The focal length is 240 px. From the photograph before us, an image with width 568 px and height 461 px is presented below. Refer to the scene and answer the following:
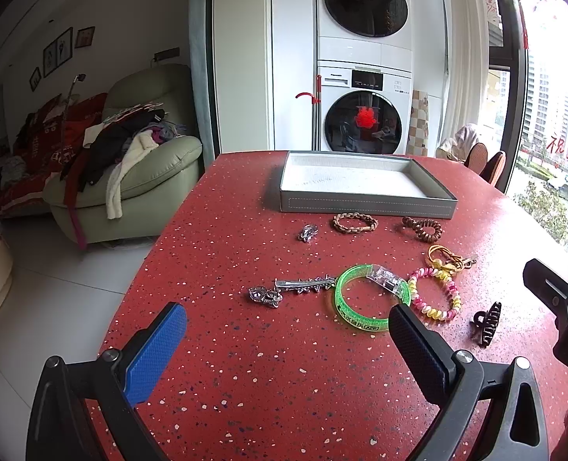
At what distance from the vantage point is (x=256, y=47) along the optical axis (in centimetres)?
88.5

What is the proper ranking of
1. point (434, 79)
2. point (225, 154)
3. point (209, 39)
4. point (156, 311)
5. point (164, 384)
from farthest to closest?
point (434, 79) > point (209, 39) > point (225, 154) > point (156, 311) > point (164, 384)

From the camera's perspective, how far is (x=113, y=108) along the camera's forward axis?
124.1cm

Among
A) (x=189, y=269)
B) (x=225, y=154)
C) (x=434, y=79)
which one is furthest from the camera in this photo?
(x=434, y=79)

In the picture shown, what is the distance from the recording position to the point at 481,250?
267 mm

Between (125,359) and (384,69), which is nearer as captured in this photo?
(125,359)

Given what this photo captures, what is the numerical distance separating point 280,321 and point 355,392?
0.297ft

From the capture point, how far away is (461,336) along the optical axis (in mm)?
166

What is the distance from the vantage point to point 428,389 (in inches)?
2.41

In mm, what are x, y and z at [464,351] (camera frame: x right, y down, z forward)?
(66, 44, 61)

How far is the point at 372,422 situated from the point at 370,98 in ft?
4.927

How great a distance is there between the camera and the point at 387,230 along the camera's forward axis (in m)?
0.313

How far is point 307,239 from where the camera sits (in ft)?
0.967

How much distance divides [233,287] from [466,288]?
0.263m

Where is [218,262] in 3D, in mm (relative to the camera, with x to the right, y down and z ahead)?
(-76, 37, 271)

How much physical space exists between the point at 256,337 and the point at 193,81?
1.254 metres

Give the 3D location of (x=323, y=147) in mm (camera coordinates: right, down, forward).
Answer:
(245, -517, 1423)

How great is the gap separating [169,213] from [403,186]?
3.168 ft

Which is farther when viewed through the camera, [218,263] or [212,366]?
[218,263]

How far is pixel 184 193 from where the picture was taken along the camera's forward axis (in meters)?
1.023

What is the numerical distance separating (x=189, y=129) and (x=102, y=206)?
2.208 feet

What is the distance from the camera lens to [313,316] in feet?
0.676
